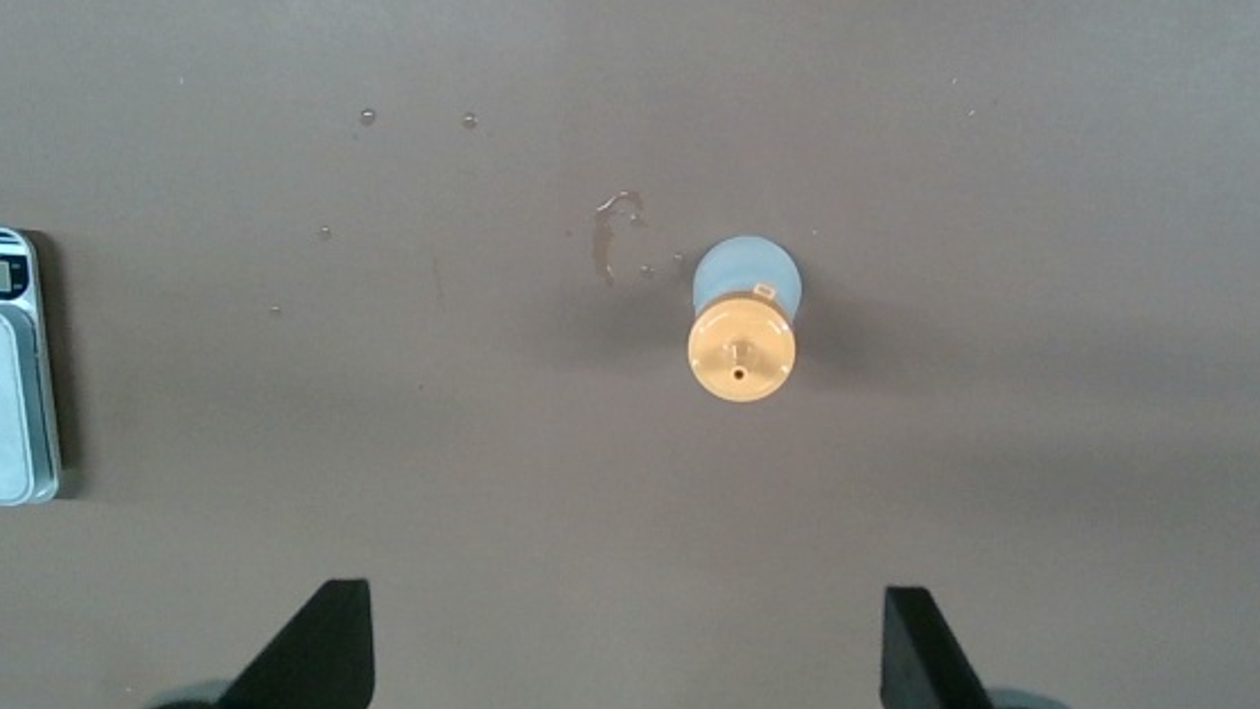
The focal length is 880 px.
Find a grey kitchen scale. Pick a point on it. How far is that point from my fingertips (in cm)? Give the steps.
Where the fingertips would meet: pixel (634, 604), depth: about 16.4 cm
Grey kitchen scale: pixel (12, 439), depth: about 61.0 cm
Forward = object depth - fingertip depth = 61.0 - 16.4 = 44.6 cm
Right of the fingertips: about -46.8 cm
Down from the fingertips: about 4.8 cm
Distance = sqrt(forward^2 + right^2 + down^2) = sqrt(44.6^2 + (-46.8)^2 + 4.8^2) = 64.8 cm
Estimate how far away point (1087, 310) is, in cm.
57.2
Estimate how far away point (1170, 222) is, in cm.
55.7
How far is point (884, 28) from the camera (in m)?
0.546
